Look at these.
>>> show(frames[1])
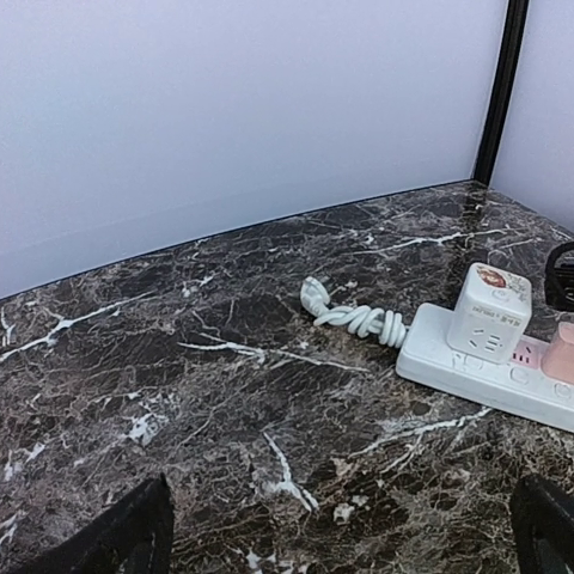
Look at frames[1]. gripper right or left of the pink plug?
left

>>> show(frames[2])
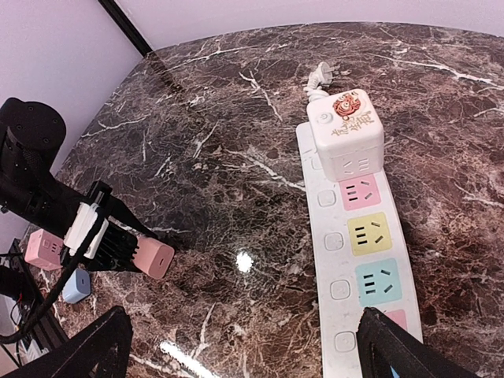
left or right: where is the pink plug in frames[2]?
left

